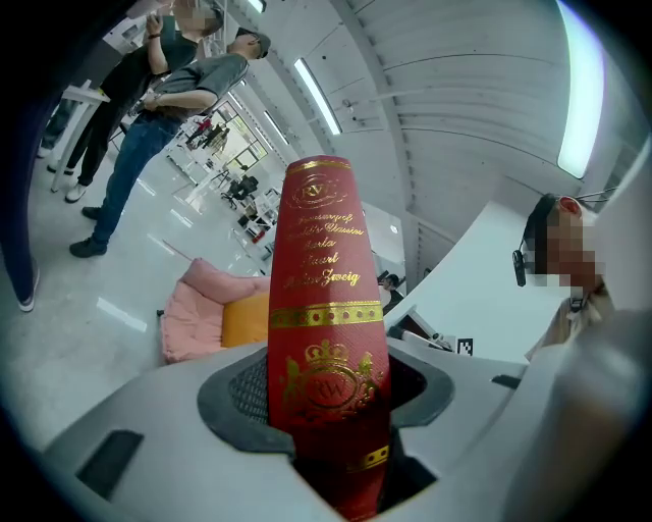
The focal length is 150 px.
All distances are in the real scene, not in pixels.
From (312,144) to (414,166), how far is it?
2939mm

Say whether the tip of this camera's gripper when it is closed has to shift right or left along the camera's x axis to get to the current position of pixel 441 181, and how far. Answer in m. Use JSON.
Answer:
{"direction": "right", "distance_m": 1.428}

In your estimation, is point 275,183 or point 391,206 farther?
point 275,183

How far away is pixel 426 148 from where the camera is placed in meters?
1.360

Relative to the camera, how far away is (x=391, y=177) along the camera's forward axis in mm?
2256

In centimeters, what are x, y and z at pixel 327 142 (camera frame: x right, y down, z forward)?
(4.4, -260.4, 286.8)

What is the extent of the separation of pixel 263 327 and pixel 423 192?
8.115 ft

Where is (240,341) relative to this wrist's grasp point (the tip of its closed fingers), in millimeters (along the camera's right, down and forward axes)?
(-417, 332, 535)

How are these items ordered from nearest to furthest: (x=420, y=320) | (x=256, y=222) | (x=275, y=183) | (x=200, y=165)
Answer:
1. (x=420, y=320)
2. (x=200, y=165)
3. (x=256, y=222)
4. (x=275, y=183)

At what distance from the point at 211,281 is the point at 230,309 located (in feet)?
0.642

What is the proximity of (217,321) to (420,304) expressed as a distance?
3.679 ft

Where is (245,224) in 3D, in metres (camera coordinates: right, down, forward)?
(-2.179, -1.000, 3.846)

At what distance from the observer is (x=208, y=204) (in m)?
2.707

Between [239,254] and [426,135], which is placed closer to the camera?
[426,135]

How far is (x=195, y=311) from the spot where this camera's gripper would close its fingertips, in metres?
0.873

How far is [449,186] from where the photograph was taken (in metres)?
1.455

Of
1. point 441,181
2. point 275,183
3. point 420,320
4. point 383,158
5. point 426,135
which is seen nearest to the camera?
point 420,320

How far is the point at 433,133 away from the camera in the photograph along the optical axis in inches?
44.95

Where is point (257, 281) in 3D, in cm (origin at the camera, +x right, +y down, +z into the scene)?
(-46.0, 13.7, 98.5)

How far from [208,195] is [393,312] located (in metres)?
4.243

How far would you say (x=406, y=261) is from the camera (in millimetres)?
3367

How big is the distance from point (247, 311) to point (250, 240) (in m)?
3.287

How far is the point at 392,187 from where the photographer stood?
2.406m

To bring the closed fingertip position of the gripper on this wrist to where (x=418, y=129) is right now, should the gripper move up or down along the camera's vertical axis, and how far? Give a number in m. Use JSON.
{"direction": "up", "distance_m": 1.530}

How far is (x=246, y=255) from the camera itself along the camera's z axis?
283.9cm

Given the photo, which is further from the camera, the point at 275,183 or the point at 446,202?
the point at 275,183

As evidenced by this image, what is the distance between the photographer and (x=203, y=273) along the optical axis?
70.7cm
